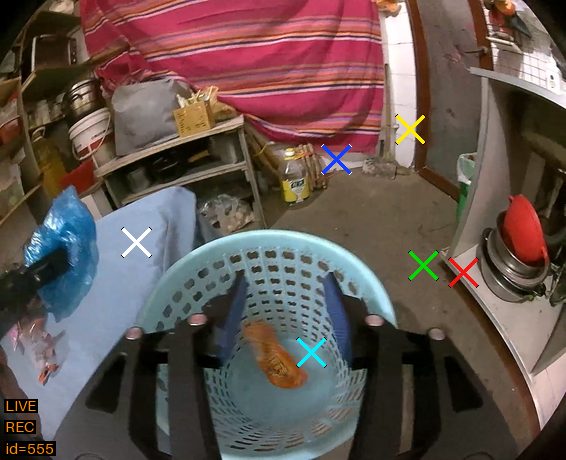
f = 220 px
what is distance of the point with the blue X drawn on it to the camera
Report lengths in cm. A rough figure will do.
The z-distance from the camera to the point with the blue X drawn on it is 146 cm.
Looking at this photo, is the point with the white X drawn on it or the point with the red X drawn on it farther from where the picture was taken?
Between the point with the white X drawn on it and the point with the red X drawn on it, the more distant from the lens is the point with the red X drawn on it.
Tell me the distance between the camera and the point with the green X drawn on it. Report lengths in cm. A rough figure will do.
From the lens, the point with the green X drawn on it is about 77 cm away.
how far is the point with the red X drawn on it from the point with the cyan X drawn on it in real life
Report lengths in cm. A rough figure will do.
The direct distance between the point with the cyan X drawn on it and the point with the red X drawn on it works out to 60 cm.
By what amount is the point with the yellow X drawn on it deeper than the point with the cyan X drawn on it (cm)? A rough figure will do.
Subtracting the depth of the point with the cyan X drawn on it from that of the point with the yellow X drawn on it gives 95 cm.
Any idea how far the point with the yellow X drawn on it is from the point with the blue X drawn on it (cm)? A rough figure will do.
The actual distance between the point with the yellow X drawn on it and the point with the blue X drawn on it is close to 62 cm.
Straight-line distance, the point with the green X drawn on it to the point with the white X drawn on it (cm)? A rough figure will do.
The distance from the point with the green X drawn on it to the point with the white X drawn on it is 97 cm.
